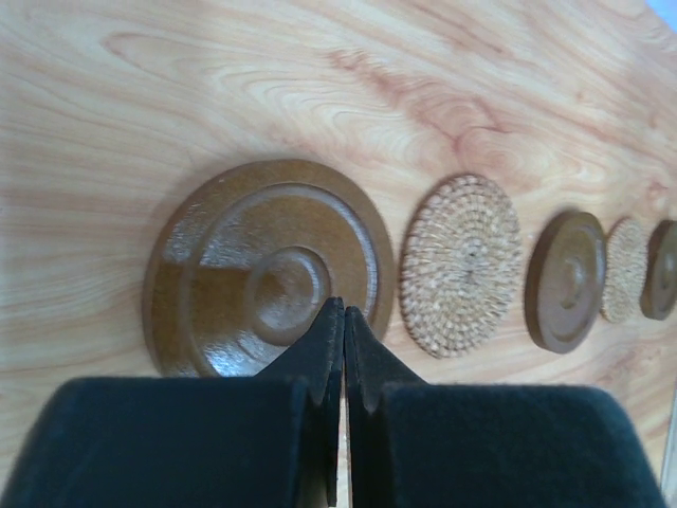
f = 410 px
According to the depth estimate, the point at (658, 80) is 384mm from the camera.
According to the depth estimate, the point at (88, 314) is 132mm from the camera.
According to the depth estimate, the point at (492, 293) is 258mm from the camera.
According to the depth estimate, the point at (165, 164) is 140mm from the camera.
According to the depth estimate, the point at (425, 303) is 221mm from the camera.
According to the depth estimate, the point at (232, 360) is 156mm from the camera.
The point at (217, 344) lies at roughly 151mm from the camera.
